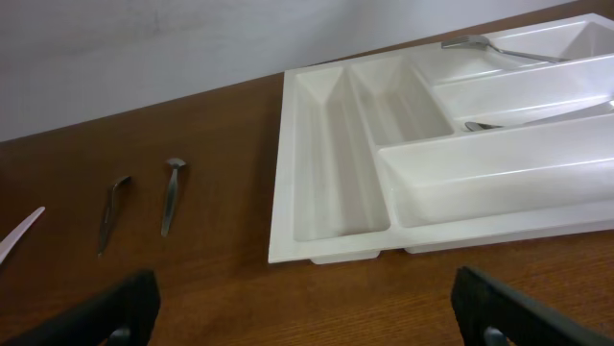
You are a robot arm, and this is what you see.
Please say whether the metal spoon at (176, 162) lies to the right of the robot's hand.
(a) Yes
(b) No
b
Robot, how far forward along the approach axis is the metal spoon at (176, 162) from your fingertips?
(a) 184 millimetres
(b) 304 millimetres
b
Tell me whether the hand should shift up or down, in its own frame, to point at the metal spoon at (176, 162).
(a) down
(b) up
a
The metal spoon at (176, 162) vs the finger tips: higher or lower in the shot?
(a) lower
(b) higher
b
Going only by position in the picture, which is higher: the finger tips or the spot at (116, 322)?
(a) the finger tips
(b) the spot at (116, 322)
a
